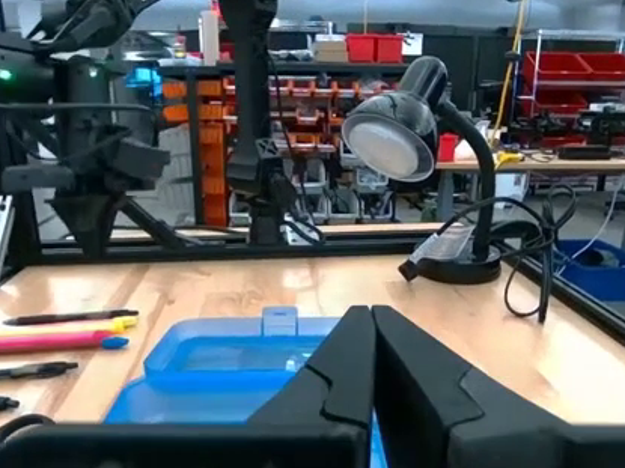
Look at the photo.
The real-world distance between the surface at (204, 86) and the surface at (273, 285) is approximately 180.7 cm.
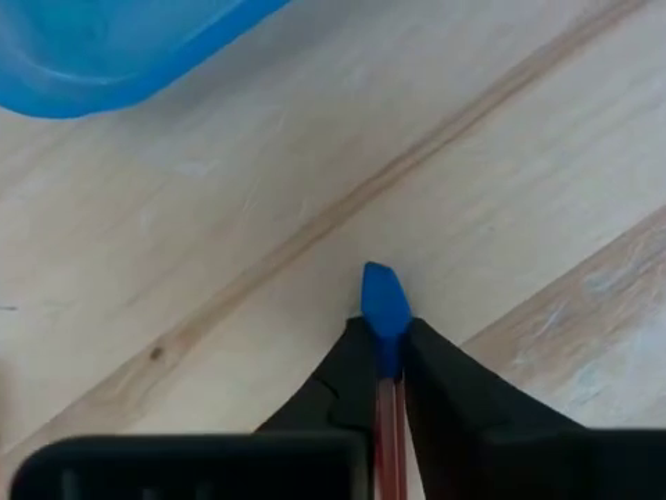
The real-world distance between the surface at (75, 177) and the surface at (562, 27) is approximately 9.7 cm.
